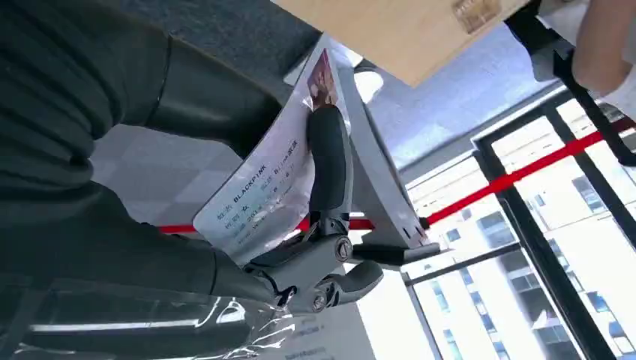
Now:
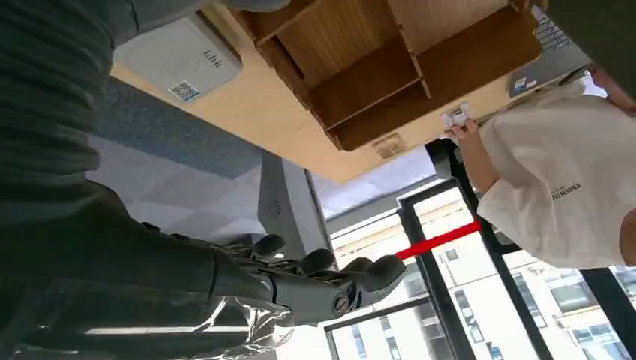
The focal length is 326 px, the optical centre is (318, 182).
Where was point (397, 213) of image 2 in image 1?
[473, 155]
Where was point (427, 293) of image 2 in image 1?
[515, 240]
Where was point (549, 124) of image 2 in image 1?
out of view
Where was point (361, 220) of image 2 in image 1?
[433, 168]
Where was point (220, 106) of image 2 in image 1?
out of view
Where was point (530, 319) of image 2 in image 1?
out of view
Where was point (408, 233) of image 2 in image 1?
[488, 177]
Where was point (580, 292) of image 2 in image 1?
out of view
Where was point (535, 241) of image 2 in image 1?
out of view
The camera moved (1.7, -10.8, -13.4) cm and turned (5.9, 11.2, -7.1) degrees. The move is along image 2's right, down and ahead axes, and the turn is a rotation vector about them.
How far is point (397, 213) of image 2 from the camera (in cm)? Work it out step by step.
Same point in image 1: (473, 155)
Lens distortion: small
Without the rotation = (473, 155) rotated by (-5.9, -11.2, 7.1) degrees = (401, 204)
Parallax in y = 204 - 213 = -9 px, too small to triangulate
Depth ≈ 381.9 cm
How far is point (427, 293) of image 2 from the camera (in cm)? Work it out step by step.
Same point in image 1: (515, 240)
Lens distortion: small
Without the rotation = (515, 240) rotated by (-5.9, -11.2, 7.1) degrees = (430, 287)
Parallax in y = 287 - 293 = -6 px, too small to triangulate
Depth ≈ 347.9 cm
